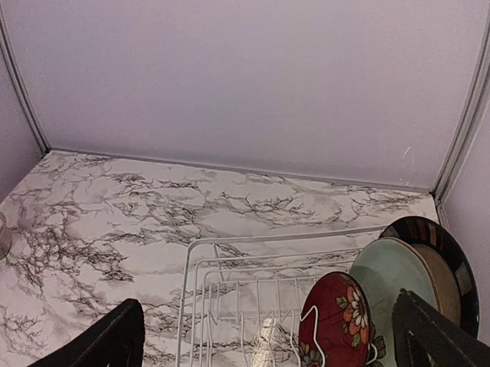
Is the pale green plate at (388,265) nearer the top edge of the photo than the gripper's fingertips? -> Yes.
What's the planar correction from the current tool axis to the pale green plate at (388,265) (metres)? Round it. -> Right by 0.14 metres, down by 0.14 metres.
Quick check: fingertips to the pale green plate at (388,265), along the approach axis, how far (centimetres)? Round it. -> 16 centimetres.
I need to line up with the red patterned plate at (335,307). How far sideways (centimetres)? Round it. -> Right by 9 centimetres.
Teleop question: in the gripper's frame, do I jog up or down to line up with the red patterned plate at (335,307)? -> Down.
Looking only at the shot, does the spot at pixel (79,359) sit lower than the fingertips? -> Yes.
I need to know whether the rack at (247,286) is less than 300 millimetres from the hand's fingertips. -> No.
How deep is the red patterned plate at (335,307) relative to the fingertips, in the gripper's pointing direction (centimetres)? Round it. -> 16 centimetres.
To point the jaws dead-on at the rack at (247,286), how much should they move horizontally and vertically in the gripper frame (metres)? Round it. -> Left by 0.03 metres, down by 0.28 metres.
